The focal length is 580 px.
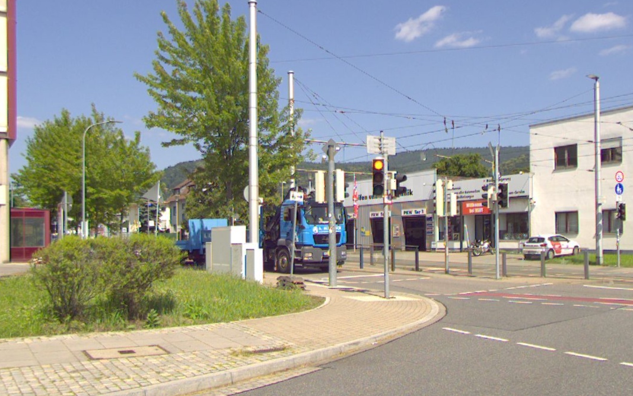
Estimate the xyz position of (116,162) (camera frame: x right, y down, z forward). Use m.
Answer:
(-12.52, -2.08, 35.89)

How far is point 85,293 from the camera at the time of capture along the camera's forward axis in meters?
8.35

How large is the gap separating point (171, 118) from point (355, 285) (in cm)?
1124

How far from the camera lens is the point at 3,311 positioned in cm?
810

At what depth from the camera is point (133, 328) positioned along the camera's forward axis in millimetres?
7769

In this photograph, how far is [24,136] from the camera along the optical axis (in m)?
58.6

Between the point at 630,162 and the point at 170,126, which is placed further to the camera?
the point at 630,162

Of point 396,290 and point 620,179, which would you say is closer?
point 396,290

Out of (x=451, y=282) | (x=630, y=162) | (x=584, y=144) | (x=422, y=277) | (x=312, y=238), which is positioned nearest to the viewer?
(x=451, y=282)

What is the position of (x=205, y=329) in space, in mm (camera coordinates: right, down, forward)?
(-1555, 1753, 7956)

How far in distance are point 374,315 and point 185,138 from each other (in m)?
16.0

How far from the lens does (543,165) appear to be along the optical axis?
136 feet

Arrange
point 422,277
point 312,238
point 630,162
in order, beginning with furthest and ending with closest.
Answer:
point 630,162 → point 312,238 → point 422,277

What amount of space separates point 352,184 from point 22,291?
42.6 m

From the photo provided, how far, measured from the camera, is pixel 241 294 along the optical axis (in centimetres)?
1117

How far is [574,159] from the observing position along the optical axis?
39682 mm

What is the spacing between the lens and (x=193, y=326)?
808 cm

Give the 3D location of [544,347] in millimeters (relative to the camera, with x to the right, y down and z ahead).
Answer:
(2946, 1869, 7669)

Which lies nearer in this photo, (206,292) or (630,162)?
(206,292)

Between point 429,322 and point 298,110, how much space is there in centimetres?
1603

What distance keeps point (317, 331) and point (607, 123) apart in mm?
35481

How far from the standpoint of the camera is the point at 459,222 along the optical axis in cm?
5151

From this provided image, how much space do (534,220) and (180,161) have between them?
26.8 m
